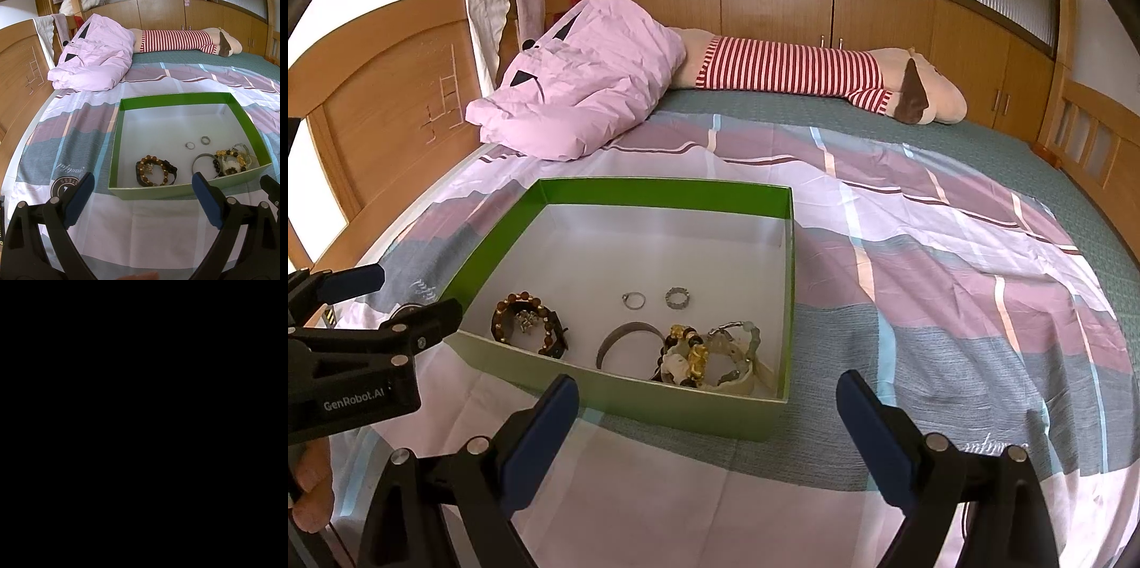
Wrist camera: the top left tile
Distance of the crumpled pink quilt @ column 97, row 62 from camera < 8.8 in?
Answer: No
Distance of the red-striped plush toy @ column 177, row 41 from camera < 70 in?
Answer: Yes
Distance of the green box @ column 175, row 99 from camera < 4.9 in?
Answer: No
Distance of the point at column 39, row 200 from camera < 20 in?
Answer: Yes
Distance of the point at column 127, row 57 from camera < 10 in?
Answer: No
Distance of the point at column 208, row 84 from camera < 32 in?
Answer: Yes
